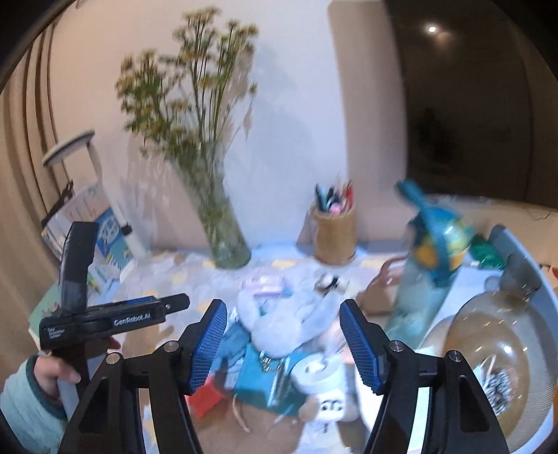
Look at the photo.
Find the depth of the woven pen holder. (Unit: centimetres) Tell me briefly. If something is missing from the image, reply "None". Answer: Roughly 39.0 cm.
Which is more close to camera, pixel (x=399, y=101) or the red pouch? Answer in a sentence. If something is missing from the image, reply "None". Answer: The nearer one is the red pouch.
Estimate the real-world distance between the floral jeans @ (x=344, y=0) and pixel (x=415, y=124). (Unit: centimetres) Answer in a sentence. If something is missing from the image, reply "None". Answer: None
Which is at a greater distance from the camera, the pale grey plush toy @ (x=296, y=314) or pixel (x=177, y=281)? Tell me briefly. If something is missing from the image, reply "None". Answer: Looks like pixel (x=177, y=281).
